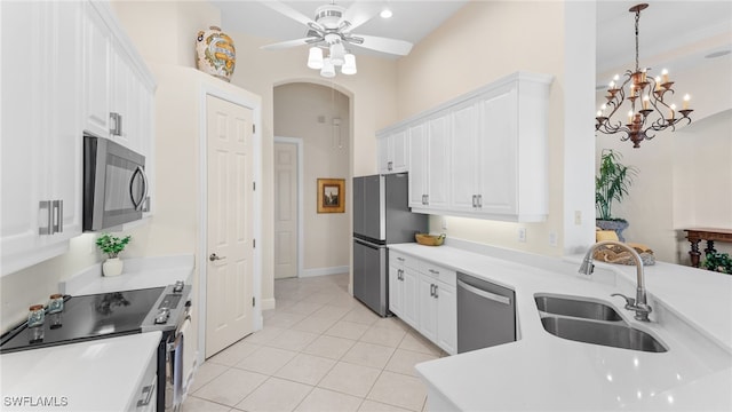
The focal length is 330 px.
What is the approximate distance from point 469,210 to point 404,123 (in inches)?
61.2

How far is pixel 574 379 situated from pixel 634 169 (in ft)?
18.0

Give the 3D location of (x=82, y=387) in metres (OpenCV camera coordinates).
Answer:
(-0.93, 0.60, 1.08)

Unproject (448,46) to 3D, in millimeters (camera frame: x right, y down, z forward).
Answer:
(988, -1902, 3918)

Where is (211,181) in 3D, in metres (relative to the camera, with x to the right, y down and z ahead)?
(-1.42, -0.23, 3.02)

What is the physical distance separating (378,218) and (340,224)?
2.49m

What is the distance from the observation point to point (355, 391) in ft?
8.21

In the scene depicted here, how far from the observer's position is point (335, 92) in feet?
20.1

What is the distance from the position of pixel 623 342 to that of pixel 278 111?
5622 mm

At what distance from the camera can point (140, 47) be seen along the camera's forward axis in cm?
295

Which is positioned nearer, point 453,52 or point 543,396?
point 543,396

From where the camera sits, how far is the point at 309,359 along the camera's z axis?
3.00 metres

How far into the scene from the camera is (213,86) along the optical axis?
9.87 ft

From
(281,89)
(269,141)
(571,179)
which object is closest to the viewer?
(571,179)

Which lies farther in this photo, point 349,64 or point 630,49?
point 630,49

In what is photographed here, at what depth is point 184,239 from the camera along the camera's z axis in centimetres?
284

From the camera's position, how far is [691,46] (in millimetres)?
4113

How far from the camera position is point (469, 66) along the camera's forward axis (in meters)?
3.60

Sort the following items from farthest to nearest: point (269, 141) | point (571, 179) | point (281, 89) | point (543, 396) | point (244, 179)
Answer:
point (281, 89)
point (269, 141)
point (244, 179)
point (571, 179)
point (543, 396)

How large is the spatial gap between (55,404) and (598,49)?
6.07m

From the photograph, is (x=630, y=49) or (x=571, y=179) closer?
(x=571, y=179)

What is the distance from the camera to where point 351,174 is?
485 cm

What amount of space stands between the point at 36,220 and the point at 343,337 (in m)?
2.90
